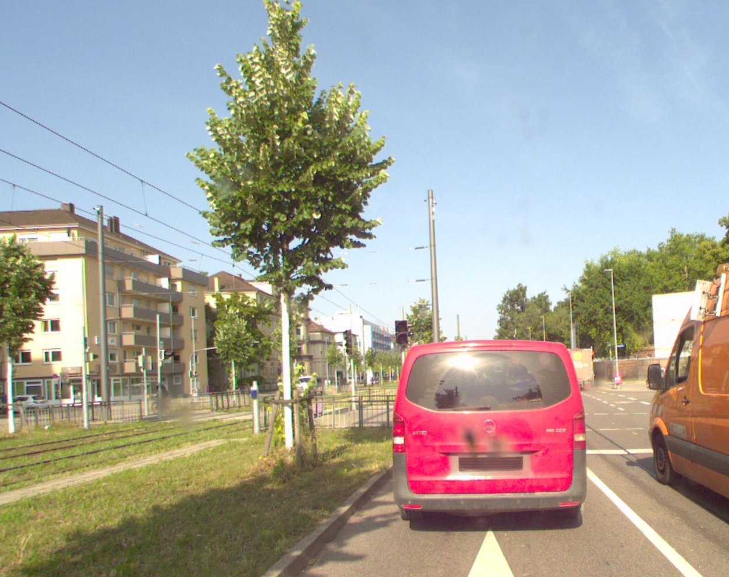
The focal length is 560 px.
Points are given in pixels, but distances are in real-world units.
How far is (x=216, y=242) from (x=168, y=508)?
4020 mm

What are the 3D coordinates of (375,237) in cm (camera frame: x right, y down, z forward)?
(25, -75, 911)

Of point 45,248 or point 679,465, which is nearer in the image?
point 679,465

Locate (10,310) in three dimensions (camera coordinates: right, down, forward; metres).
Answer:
(-10.93, 0.90, 20.99)

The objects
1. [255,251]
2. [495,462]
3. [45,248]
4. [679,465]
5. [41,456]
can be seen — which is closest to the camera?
[495,462]

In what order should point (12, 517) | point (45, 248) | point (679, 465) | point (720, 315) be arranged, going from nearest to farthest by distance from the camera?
point (720, 315), point (679, 465), point (12, 517), point (45, 248)

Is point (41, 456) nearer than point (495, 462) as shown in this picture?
No

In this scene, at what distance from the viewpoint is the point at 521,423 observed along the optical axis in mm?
4780

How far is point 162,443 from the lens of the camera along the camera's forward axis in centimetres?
1477

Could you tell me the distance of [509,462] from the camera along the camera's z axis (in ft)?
16.5

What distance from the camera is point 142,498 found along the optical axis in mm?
7449

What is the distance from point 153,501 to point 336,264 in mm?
3878

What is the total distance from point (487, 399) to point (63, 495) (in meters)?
6.11

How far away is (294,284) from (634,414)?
14018mm

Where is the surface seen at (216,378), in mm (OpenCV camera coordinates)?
(-19748, 12808, 84410)

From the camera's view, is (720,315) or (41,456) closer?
(720,315)

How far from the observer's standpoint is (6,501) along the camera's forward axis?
8073mm

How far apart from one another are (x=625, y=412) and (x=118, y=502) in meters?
16.7

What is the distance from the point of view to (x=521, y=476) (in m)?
4.71

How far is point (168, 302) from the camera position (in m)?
72.8

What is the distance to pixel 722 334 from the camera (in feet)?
16.4

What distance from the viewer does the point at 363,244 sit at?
954cm

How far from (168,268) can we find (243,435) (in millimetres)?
65518
